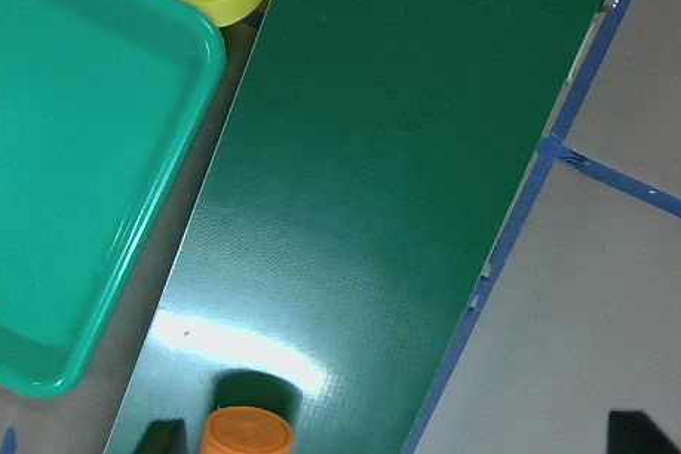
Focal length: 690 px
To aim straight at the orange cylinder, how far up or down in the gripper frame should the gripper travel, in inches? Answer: 3.7 inches down
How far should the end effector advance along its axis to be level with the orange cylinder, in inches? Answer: 7.0 inches
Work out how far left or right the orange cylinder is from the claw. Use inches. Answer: 2.4 inches to the left
